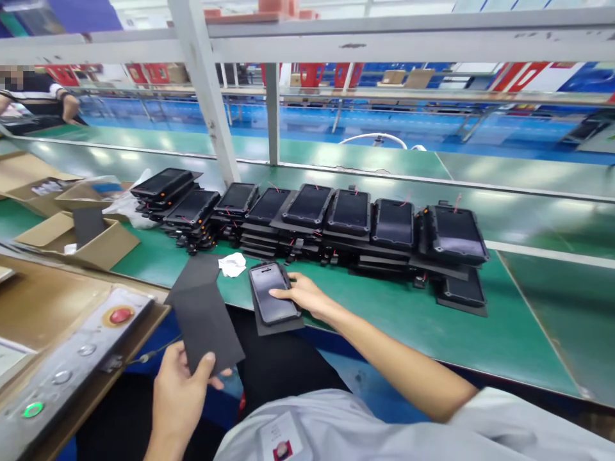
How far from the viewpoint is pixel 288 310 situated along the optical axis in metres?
0.416

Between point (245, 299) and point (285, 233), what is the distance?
23.7 cm

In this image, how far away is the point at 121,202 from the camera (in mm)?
485

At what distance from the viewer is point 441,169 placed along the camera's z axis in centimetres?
436.4

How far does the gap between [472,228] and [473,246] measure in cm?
6.1

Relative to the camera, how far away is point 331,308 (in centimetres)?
37.4

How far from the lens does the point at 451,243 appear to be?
16.53 inches

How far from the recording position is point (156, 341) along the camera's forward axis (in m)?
0.443

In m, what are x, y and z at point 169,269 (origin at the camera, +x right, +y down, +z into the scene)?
(-0.379, 0.144, 0.496)

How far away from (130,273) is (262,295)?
39.4 cm

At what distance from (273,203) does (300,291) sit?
0.279 m

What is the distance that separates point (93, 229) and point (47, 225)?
0.128 m

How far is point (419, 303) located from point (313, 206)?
1.290ft

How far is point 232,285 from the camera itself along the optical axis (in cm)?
48.9

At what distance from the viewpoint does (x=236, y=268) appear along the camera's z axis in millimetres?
514

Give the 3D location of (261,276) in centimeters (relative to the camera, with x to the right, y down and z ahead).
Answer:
(-11.1, 14.5, 47.1)

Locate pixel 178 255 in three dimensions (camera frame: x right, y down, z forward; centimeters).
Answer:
(-37.5, 9.8, 53.1)

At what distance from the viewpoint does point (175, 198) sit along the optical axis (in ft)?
1.614
